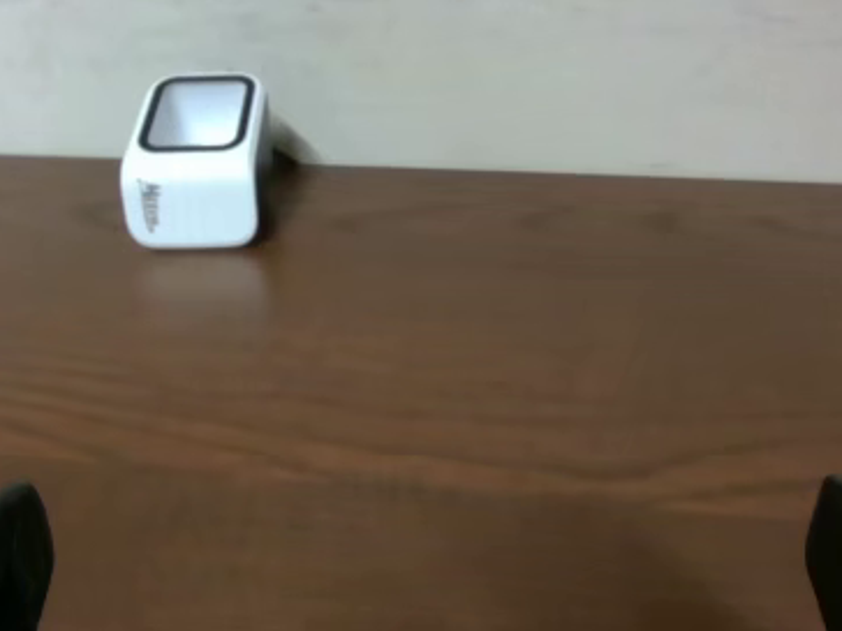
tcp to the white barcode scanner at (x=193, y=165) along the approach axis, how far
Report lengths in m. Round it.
0.39
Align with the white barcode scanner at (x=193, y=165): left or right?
left
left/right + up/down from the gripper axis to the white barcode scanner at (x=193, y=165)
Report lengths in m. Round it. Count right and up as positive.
(-0.15, -0.06)
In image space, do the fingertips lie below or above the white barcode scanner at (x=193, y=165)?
below
